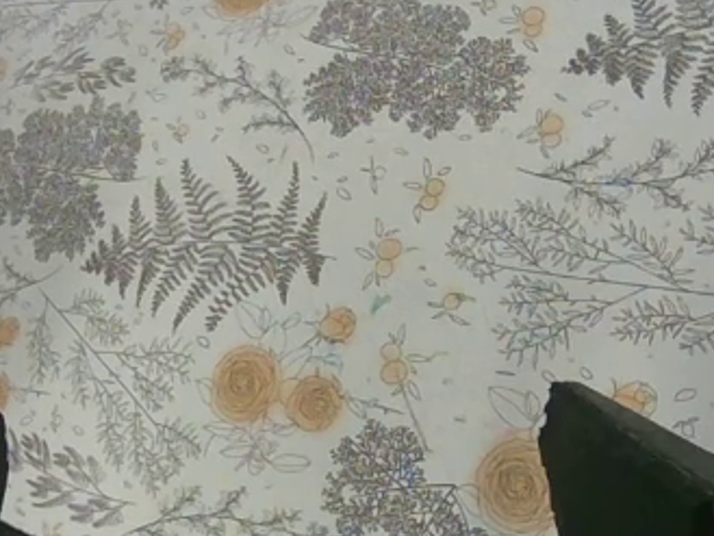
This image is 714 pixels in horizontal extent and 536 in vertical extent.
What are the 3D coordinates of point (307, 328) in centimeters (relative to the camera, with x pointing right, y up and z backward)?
(-2.6, -3.0, -46.4)

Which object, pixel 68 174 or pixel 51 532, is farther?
pixel 68 174

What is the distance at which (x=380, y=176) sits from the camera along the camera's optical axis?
18.63 inches

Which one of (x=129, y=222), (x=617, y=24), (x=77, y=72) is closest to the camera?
(x=617, y=24)

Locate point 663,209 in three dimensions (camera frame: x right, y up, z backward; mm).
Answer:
(129, 25, -411)

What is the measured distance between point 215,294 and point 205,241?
0.032 meters

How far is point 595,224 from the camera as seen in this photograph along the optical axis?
1.382 feet

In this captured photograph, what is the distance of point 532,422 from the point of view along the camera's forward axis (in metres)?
0.405

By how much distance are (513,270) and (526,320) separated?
0.080ft

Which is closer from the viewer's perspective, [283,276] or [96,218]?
[283,276]

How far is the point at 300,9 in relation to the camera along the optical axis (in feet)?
1.731

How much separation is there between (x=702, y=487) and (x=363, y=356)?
348mm

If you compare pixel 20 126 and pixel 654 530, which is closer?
pixel 654 530

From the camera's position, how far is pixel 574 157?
0.435m

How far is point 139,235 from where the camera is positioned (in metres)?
0.527

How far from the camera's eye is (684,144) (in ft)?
1.365

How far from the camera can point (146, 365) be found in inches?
19.60

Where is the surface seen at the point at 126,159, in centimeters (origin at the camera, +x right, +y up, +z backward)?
(-13.7, 6.4, -54.9)

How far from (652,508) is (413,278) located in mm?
340

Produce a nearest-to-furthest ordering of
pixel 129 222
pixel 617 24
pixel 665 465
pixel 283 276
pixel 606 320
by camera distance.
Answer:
pixel 665 465, pixel 606 320, pixel 617 24, pixel 283 276, pixel 129 222

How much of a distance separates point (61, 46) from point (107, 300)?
0.621ft

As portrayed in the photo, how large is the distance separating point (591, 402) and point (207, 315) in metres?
0.373

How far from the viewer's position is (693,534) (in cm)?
9.9
